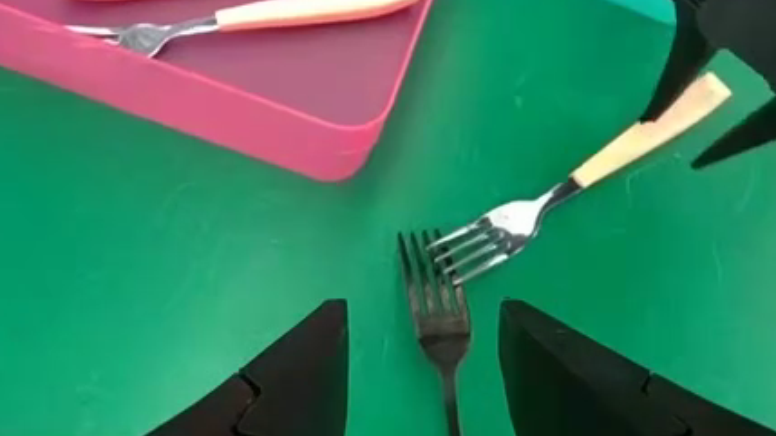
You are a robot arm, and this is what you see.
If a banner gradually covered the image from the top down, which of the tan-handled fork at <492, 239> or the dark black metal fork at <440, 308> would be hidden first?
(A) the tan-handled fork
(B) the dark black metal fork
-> A
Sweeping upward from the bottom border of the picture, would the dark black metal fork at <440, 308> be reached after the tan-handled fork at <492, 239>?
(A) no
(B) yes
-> A
